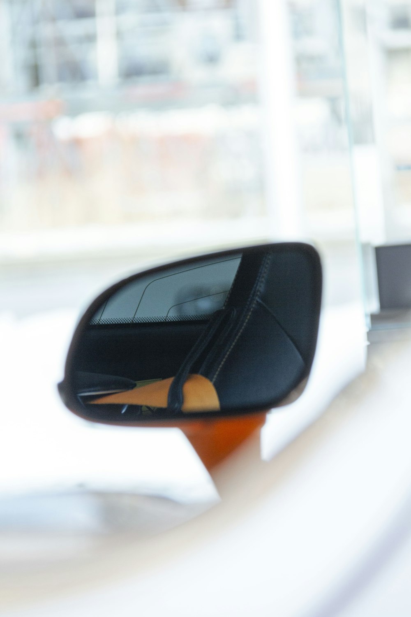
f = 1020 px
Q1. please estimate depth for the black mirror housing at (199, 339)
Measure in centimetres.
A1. The camera is 76.9 centimetres from the black mirror housing at (199, 339).

